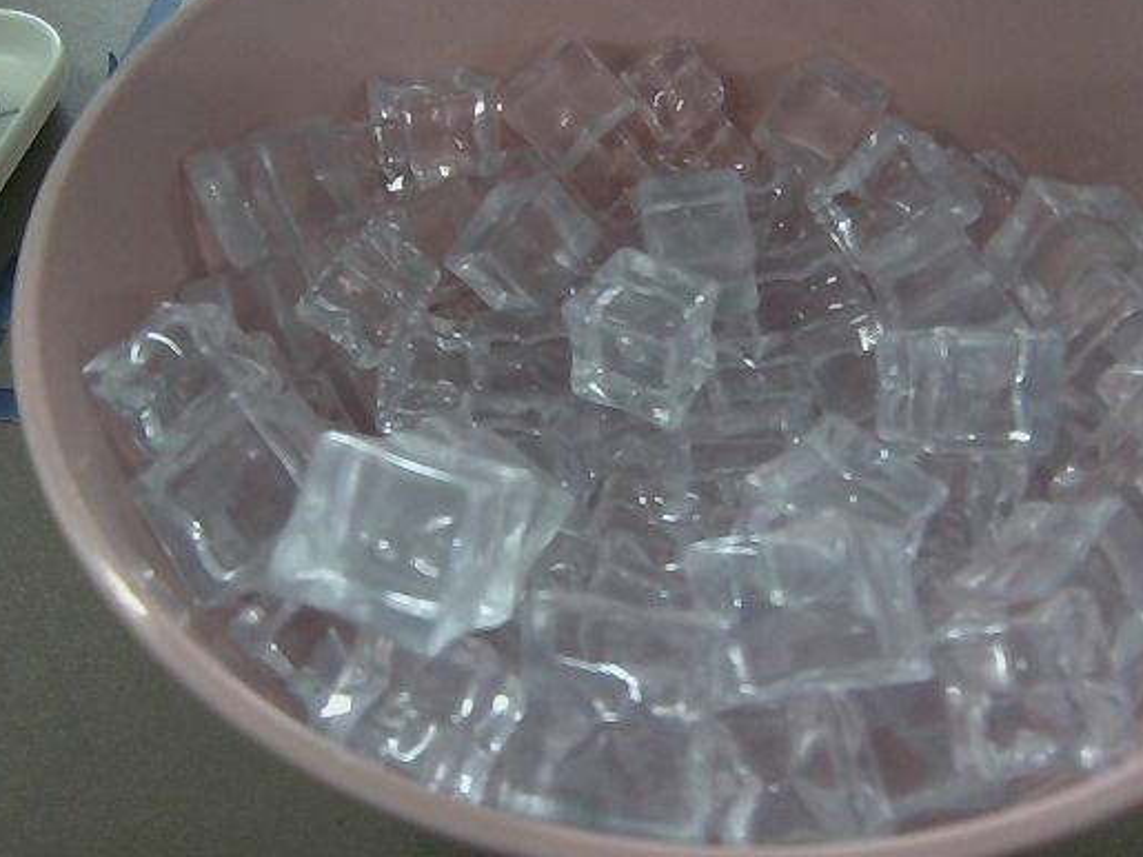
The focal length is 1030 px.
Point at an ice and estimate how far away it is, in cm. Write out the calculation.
Position in the image: (638, 323)
Endpoints: (565, 306), (713, 365)
Apparent size = sqrt((713 - 565)^2 + (365 - 306)^2) = 159 px
Actual size: about 3.0 cm
Distance from the camera = focal length * actual size / apparent size = 1030 * 3.0 / 159 = 19.4 cm
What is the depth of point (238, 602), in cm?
14.8
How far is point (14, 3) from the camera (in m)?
0.36
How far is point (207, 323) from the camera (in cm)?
16.8
